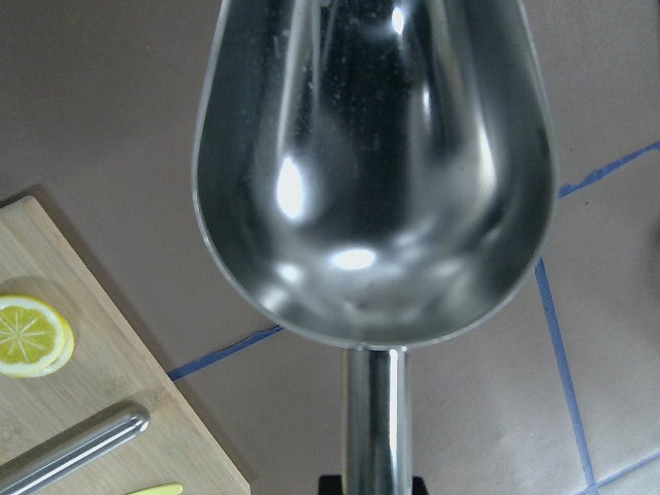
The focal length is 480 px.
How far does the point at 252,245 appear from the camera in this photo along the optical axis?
0.141 meters

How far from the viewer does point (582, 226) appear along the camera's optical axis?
0.433 metres

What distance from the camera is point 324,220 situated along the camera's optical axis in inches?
5.49

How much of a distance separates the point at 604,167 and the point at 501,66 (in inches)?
12.87

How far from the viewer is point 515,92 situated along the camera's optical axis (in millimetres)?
148

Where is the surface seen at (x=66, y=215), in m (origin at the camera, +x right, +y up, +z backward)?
(-0.187, 0.022, -0.337)

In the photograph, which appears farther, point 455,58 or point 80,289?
point 80,289

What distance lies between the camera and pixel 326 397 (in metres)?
0.445

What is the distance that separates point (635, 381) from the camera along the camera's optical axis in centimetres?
52.6

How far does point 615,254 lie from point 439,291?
39.6 centimetres

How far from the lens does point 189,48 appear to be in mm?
314

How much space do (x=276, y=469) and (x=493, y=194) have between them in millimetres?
411

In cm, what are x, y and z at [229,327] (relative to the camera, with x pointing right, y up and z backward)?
(-8.5, -6.8, -39.7)

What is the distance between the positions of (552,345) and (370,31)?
1.421ft

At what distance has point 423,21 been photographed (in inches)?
5.50

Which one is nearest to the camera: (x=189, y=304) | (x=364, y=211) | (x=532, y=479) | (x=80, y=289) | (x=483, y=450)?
(x=364, y=211)

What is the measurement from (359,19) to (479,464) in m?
0.515

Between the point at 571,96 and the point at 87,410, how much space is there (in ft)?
1.519

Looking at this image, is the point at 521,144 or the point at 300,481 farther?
the point at 300,481

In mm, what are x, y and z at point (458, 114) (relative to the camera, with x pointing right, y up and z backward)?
(38, 39, -141)

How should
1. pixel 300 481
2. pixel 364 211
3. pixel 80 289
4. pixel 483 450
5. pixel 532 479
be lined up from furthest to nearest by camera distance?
pixel 532 479
pixel 483 450
pixel 300 481
pixel 80 289
pixel 364 211

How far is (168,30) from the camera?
0.308m

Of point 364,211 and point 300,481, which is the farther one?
point 300,481
